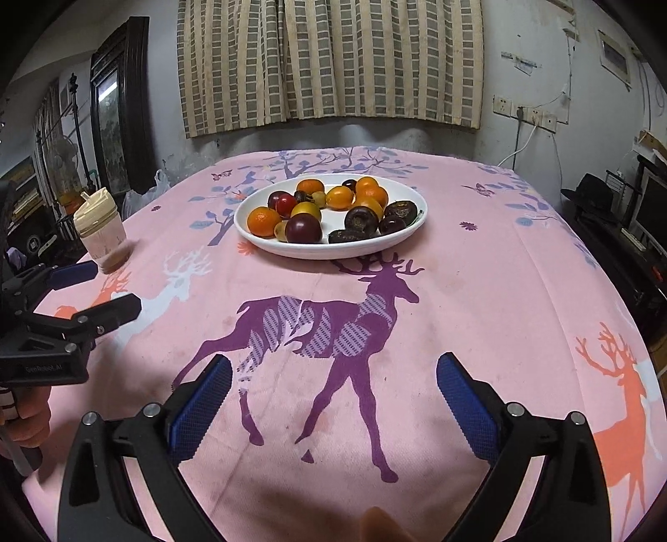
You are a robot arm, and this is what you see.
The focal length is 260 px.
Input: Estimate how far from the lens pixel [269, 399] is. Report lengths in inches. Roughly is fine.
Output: ~6 in
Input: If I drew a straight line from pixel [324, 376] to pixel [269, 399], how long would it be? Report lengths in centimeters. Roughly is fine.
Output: ~4 cm
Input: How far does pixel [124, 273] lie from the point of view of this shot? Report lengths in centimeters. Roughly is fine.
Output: ~28 cm
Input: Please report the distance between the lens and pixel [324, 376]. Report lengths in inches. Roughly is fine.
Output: ~7 in
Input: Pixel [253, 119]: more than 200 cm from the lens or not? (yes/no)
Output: no
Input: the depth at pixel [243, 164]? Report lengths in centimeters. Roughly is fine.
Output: ~63 cm
